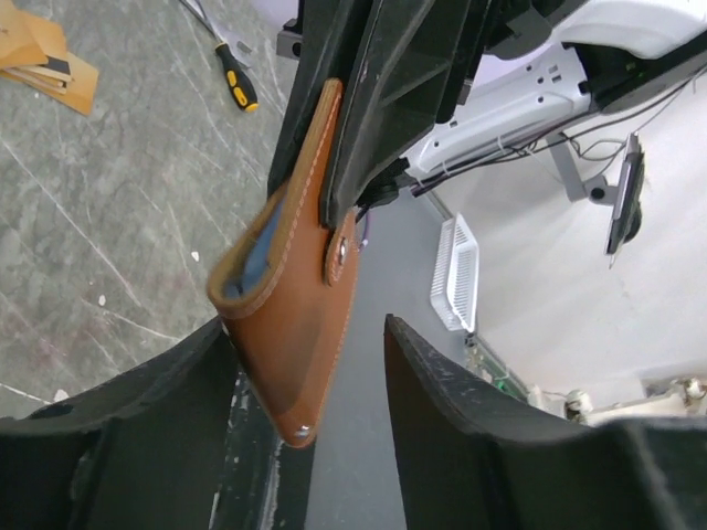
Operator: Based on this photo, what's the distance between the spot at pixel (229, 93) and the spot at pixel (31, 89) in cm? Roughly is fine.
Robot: 24
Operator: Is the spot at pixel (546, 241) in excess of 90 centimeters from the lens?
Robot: Yes.
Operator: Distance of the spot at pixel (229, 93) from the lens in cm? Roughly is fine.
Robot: 57
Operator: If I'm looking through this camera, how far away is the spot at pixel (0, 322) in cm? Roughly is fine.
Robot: 30
